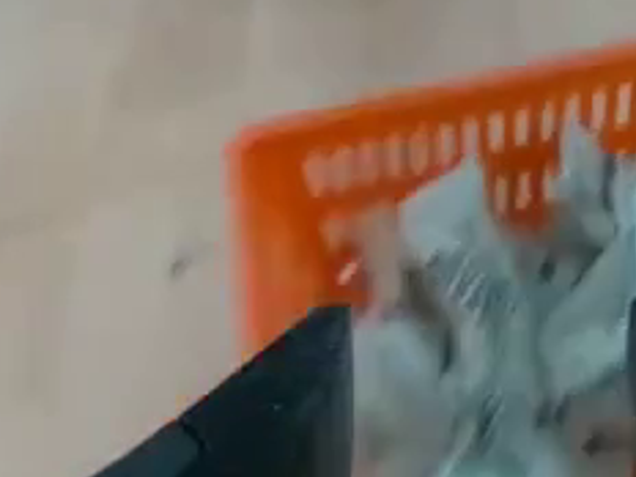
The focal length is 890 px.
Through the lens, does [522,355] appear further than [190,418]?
Yes

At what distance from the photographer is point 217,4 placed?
1.074 ft

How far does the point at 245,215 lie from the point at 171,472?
0.471 ft

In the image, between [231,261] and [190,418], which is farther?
[231,261]

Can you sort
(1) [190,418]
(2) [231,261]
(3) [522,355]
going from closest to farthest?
(1) [190,418] < (3) [522,355] < (2) [231,261]

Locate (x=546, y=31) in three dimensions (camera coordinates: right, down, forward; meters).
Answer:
(0.078, -0.071, 0.293)

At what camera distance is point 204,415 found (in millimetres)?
78

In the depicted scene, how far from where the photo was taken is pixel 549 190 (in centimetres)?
24.0

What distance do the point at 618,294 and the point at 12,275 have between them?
18.0cm

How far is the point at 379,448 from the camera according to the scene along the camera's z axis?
8.40 inches

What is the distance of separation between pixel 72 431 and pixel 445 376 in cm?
10.5

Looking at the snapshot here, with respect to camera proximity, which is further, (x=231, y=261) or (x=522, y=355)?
(x=231, y=261)

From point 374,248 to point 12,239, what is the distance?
123mm

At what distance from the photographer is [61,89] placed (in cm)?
31.9

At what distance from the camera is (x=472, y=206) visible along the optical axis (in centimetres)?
21.3

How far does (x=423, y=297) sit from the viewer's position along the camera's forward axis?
226 millimetres

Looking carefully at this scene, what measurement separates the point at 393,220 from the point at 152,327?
80 mm

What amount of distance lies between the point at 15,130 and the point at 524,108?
0.181 metres

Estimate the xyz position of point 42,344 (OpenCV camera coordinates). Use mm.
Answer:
(-79, 30, 269)

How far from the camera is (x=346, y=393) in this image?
9.5 centimetres

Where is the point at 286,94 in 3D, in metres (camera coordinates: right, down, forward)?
(-0.010, -0.049, 0.299)

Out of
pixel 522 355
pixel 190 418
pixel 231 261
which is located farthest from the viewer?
pixel 231 261

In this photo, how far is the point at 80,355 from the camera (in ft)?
0.867
